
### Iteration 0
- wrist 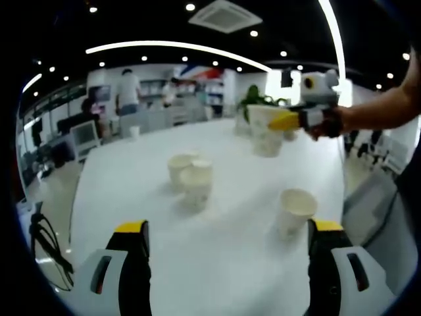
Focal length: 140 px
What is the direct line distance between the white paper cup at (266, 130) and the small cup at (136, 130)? approx. 85.5 centimetres
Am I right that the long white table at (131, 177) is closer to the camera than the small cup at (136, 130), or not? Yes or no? yes
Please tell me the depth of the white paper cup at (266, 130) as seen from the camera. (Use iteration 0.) approx. 21.4 centimetres

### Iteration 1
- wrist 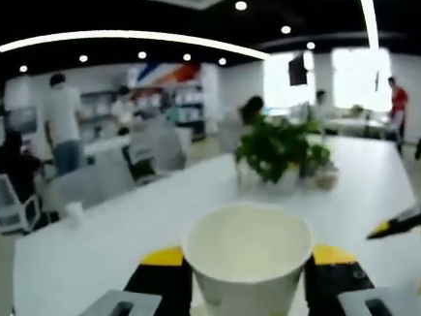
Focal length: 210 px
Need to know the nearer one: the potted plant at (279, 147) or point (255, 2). the potted plant at (279, 147)

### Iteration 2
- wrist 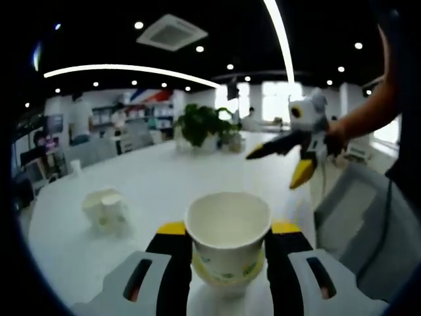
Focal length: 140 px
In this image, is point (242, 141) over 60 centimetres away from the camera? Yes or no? yes
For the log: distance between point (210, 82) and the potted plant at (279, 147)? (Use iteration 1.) approx. 601.0 centimetres
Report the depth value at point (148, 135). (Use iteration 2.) approx. 170.6 centimetres
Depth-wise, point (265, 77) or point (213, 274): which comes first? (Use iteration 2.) point (213, 274)
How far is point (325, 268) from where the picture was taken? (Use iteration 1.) approx. 7.0 centimetres
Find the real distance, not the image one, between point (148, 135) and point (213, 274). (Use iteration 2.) approx. 197.3 centimetres
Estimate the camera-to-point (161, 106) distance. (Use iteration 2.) approx. 499.8 centimetres
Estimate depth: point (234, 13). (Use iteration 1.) approx. 328.0 centimetres
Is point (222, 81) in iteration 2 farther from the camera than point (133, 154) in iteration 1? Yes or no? yes
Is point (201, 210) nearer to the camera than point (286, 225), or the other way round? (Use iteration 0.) point (286, 225)
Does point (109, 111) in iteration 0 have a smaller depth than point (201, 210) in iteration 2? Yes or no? no
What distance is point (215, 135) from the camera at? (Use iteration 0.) approx. 88.0 centimetres
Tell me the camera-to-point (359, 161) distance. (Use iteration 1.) approx. 98.3 centimetres
